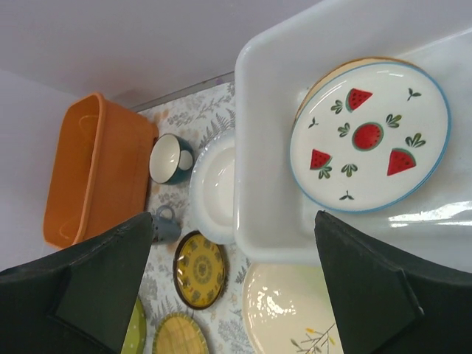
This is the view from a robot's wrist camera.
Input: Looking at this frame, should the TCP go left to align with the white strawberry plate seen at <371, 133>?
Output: nope
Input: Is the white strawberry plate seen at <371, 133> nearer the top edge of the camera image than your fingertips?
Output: yep
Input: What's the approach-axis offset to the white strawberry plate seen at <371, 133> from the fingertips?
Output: 0.209 m
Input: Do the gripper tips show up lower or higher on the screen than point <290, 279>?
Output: higher
